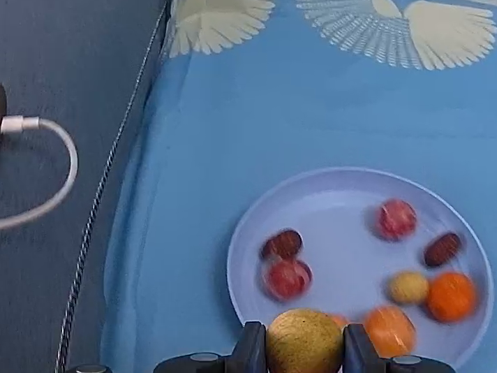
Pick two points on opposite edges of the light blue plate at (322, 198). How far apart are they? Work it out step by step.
Real span ≈ 20.4 cm
Edge pixels: (234, 228), (493, 286)
Span in the image = sqrt((493 - 234)^2 + (286 - 228)^2) = 265 px
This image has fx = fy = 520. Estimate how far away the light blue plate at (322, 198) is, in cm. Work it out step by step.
Depth = focal length * real span / span in the image = 520 * 20.4 / 265 = 40.0 cm
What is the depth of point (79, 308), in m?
0.323
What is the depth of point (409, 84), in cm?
56.6
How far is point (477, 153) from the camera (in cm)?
50.5
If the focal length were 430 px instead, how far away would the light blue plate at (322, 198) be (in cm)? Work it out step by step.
Depth = focal length * real span / span in the image = 430 * 20.4 / 265 = 33.1 cm
